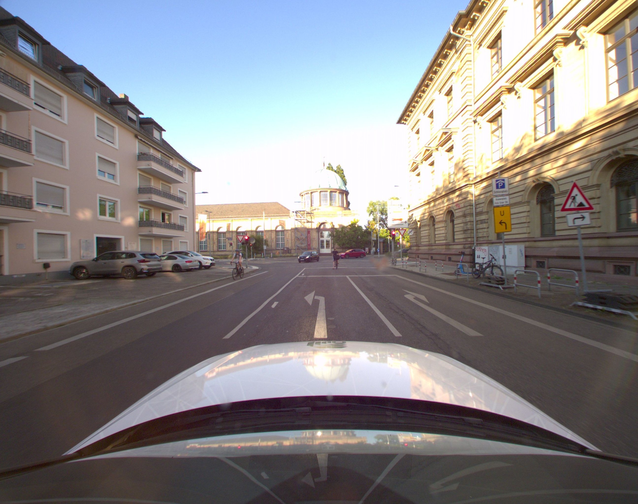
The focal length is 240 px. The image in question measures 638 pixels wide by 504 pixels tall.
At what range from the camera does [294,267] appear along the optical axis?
75.1 ft

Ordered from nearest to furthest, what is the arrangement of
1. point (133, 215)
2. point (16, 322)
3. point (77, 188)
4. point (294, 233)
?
point (16, 322)
point (77, 188)
point (133, 215)
point (294, 233)

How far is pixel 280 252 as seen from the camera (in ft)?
173

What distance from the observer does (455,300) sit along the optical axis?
273 inches

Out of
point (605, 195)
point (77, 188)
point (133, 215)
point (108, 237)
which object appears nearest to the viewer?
point (605, 195)

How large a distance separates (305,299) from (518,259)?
36.5 feet

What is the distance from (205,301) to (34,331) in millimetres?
3490

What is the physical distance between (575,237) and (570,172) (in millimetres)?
2636

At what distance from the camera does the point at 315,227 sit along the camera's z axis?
187 ft

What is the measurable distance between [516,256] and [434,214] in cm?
980

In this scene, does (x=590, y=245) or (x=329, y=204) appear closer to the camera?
(x=590, y=245)

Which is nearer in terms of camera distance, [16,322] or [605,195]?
[16,322]

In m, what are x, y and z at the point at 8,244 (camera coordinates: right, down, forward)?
(-15.03, -0.31, 11.40)

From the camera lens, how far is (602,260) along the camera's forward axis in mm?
8633

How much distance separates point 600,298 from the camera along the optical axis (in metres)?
5.29

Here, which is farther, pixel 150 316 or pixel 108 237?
pixel 108 237

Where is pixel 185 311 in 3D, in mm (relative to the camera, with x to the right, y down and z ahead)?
(-3726, 1633, 6447)

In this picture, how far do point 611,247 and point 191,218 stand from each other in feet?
104

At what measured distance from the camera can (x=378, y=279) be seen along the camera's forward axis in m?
12.4

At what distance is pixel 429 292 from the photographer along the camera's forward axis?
840 centimetres

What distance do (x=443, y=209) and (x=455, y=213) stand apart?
2071 millimetres

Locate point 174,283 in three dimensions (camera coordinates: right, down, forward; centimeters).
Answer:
(-772, 168, 1236)

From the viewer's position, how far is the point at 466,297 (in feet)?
24.2
